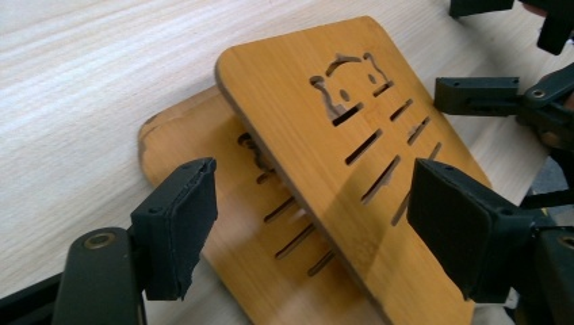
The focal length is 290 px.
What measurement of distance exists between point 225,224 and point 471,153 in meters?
0.175

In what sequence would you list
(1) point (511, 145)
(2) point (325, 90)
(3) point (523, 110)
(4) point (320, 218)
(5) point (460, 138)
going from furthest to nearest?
1. (1) point (511, 145)
2. (5) point (460, 138)
3. (3) point (523, 110)
4. (2) point (325, 90)
5. (4) point (320, 218)

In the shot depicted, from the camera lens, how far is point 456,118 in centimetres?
20.4

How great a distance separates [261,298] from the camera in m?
0.119

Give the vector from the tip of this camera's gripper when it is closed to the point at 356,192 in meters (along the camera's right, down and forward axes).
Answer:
(0.018, 0.005, 0.004)

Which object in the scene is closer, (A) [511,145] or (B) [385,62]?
(B) [385,62]

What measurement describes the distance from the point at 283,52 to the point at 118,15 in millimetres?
80

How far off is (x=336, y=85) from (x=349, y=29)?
1.91 inches

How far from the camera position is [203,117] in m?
0.129

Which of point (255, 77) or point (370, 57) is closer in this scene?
point (255, 77)

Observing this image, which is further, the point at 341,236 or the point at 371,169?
the point at 371,169

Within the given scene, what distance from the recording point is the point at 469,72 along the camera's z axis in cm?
22.3

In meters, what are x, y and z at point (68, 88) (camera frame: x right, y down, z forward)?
(-0.089, -0.030, 0.119)

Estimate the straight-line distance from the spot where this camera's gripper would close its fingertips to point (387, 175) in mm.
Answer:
41

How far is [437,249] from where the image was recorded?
8.3 centimetres

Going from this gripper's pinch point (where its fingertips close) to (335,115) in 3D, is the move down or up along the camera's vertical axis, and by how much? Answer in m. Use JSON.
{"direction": "up", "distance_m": 0.028}

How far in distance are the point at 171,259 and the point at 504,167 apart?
23.3 cm

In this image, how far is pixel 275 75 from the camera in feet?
0.371

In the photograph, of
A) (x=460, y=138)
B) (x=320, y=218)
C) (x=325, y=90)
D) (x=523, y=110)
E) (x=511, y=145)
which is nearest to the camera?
(x=320, y=218)

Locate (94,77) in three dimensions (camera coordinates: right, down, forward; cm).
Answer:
(-8.2, -3.6, 12.3)

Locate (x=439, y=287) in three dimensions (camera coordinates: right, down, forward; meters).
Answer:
(0.066, 0.054, 0.127)

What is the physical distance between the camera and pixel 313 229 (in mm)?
135

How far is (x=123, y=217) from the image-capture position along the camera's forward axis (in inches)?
4.53

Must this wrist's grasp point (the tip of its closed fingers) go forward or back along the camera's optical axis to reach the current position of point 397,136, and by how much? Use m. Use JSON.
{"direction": "forward", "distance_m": 0.035}

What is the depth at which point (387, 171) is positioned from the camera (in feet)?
0.443

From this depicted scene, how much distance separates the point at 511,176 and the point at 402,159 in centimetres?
12.4

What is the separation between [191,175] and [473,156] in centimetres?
19.5
